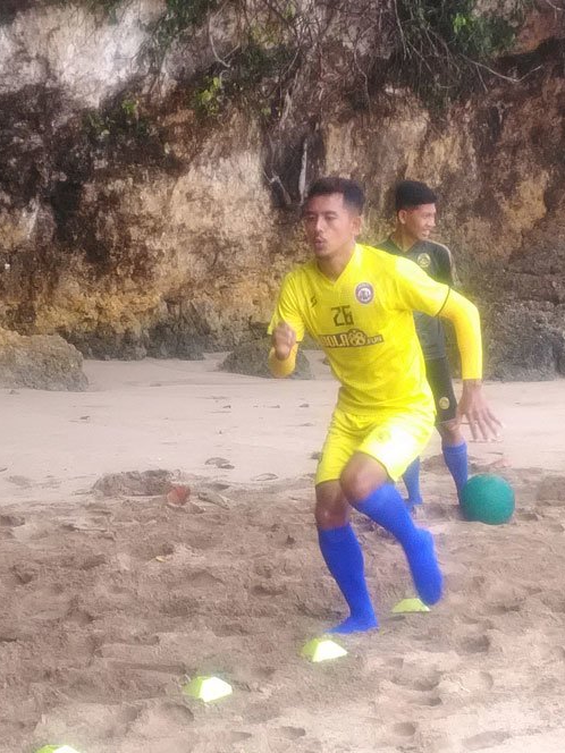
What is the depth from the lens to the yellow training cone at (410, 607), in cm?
431.6
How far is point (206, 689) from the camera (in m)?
3.51
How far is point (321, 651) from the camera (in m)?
3.82
